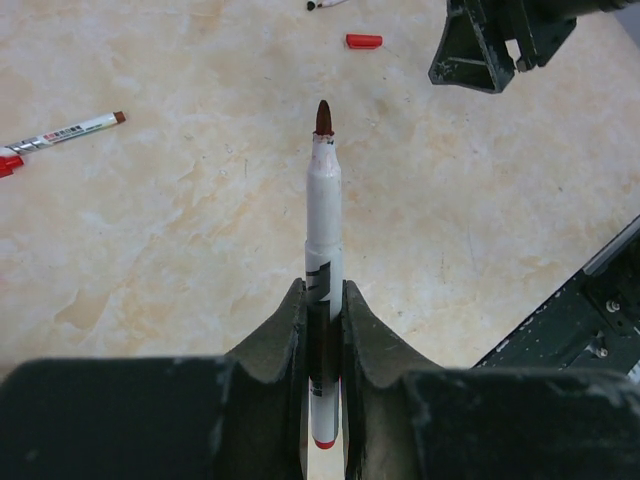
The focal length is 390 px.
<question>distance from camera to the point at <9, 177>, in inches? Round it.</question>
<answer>The z-distance from the camera to the point at <9, 177> is 13 inches.</answer>
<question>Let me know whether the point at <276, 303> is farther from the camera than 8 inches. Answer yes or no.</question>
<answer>yes</answer>
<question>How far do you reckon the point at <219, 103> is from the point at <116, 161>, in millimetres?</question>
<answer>Measured in 3D, the distance from the point at <219, 103> to the point at <116, 161> is 111 millimetres.</answer>
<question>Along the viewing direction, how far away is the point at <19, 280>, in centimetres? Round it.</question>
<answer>The distance from the camera to the point at <19, 280> is 31 centimetres.</answer>
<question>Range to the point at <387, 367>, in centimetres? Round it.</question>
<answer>From the lens, the point at <387, 367> is about 7 centimetres away.</answer>
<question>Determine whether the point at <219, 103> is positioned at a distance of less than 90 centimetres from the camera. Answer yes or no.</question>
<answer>yes</answer>
